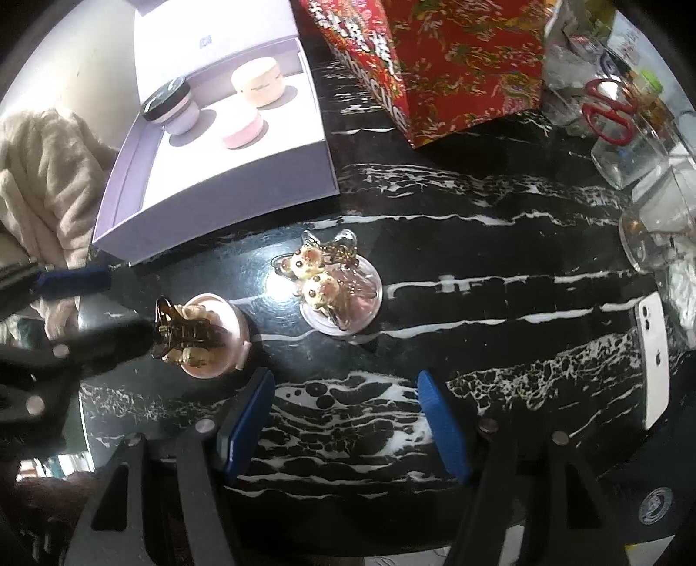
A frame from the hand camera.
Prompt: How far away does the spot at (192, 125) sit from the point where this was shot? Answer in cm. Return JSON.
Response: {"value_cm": 23.4}

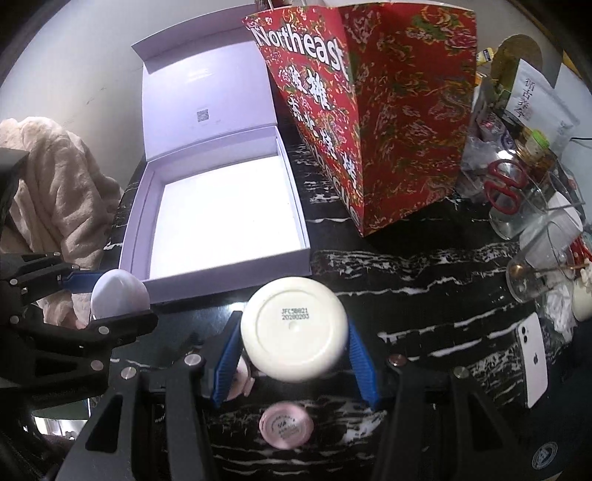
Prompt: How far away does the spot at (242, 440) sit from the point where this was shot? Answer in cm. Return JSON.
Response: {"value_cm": 17.5}

